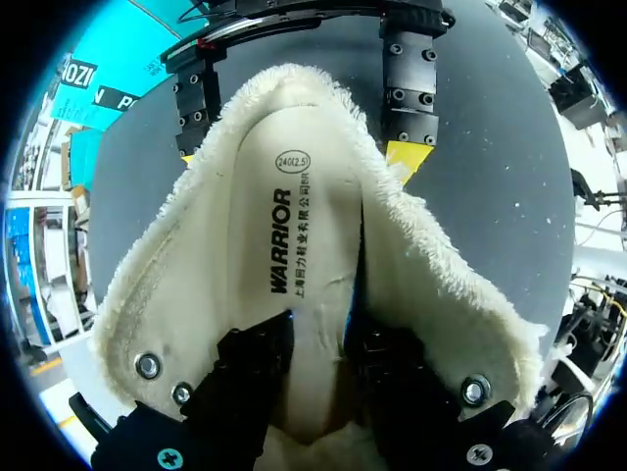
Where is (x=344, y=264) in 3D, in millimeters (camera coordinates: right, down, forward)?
(11, 11, 94)

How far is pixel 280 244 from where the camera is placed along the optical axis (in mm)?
99

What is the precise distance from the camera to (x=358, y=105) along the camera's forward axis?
0.105 meters

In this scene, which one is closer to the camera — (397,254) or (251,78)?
(397,254)

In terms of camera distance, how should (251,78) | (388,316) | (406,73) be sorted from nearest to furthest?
(406,73) → (388,316) → (251,78)

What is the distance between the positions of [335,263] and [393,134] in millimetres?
61

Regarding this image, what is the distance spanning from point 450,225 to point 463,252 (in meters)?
0.019

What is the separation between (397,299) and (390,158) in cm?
5.6

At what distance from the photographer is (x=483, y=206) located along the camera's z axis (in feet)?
0.320

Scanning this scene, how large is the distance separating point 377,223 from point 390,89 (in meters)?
0.054

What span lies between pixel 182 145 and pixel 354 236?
0.321 ft

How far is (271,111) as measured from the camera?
0.085 meters

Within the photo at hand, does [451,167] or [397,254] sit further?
[451,167]

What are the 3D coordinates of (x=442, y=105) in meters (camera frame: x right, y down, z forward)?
(0.081, -0.089, 0.096)

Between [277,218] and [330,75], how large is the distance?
0.103 metres

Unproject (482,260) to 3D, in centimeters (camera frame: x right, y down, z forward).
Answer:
(10.2, 1.2, 10.0)

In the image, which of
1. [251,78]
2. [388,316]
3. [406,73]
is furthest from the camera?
[251,78]

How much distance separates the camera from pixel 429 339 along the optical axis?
0.197 ft

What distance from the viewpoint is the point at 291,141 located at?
0.090m

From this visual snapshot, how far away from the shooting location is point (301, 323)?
99mm

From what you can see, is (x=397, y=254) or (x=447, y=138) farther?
(x=447, y=138)

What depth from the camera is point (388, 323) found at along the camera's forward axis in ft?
0.274

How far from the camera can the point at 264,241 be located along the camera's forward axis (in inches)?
3.92
